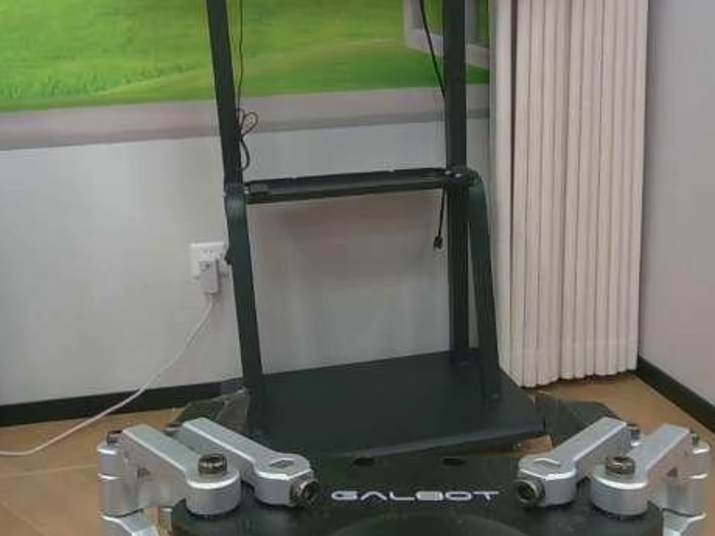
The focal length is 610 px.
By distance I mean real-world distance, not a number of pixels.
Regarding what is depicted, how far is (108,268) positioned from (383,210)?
27.25 inches

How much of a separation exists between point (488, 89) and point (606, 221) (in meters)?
0.436

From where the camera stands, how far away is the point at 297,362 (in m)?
1.617

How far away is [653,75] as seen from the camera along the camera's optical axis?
141.8 cm

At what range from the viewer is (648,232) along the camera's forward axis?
4.953 feet

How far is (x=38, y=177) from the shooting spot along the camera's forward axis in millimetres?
1409

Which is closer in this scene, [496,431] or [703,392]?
[496,431]

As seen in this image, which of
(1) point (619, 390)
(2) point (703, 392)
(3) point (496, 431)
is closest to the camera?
(3) point (496, 431)

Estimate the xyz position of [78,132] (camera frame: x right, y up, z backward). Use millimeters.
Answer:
(-640, 311, -1395)

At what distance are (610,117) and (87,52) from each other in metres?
1.204

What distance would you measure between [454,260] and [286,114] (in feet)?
1.764

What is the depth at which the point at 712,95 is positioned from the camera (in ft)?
4.102

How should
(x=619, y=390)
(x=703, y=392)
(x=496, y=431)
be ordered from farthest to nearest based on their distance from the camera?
(x=619, y=390)
(x=703, y=392)
(x=496, y=431)

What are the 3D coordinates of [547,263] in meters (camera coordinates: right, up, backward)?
(0.467, 0.012, -1.483)

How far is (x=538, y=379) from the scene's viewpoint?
154.6cm

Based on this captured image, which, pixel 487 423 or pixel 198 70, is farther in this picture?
pixel 198 70

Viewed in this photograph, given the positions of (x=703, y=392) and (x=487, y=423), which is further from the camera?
(x=703, y=392)

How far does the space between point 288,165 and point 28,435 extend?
919 mm

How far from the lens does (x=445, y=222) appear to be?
1539mm

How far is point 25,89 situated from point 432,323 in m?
1.134

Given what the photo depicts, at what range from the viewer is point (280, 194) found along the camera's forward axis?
3.924ft

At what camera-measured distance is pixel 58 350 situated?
1523mm

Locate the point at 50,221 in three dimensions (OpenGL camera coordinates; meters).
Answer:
(-0.725, 0.111, -1.438)
